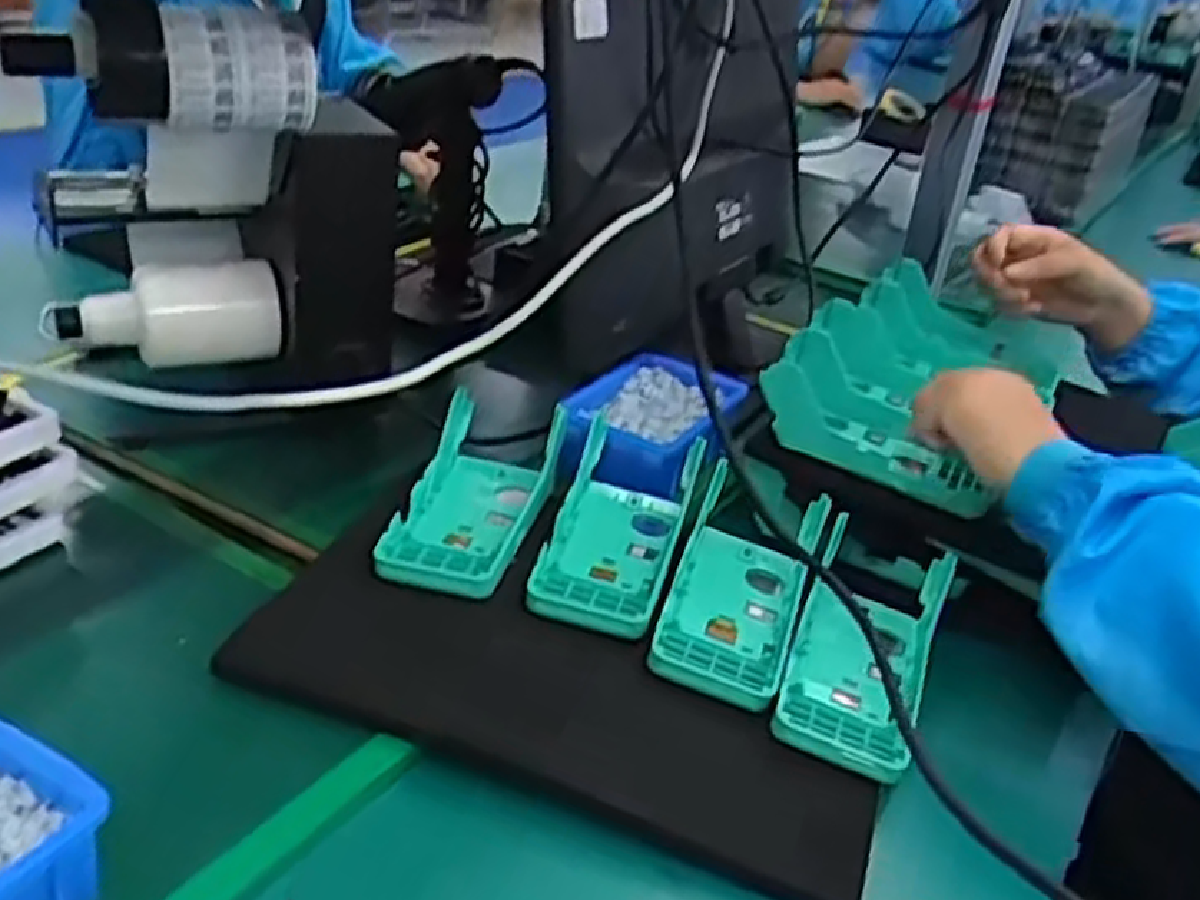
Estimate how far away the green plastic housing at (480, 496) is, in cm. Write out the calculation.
Edge pixels: (560, 404), (460, 596)
Actual size ≈ 13.7 cm
Size in pixels = √((560 - 460)² + (596 - 404)²) = 216 px
Focal length ≈ 1110 px
Depth = focal length · actual size / size in pixels = 1110 · 13.7 / 216 = 70.4 cm
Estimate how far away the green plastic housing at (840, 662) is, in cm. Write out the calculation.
Edge pixels: (942, 555), (886, 786)
Actual size ≈ 14.1 cm
Size in pixels = √((942 - 886)² + (786 - 555)²) = 238 px
Depth = focal length · actual size / size in pixels = 1110 · 14.1 / 238 = 65.8 cm
